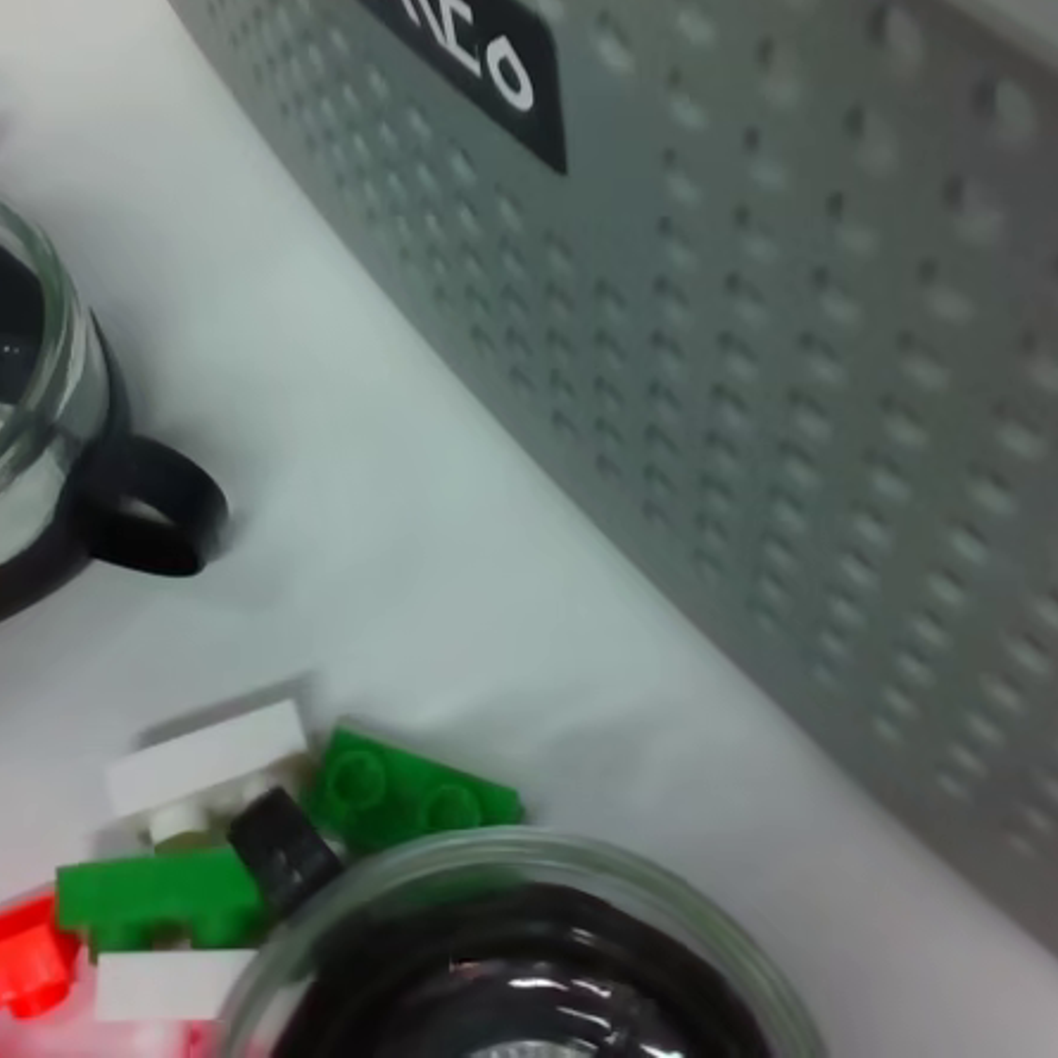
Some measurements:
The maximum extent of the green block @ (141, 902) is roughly 3.1 cm.
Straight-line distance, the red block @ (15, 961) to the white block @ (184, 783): 3.5 cm.
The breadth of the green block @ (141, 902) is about 1.3 cm.
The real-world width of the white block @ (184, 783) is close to 1.3 cm.
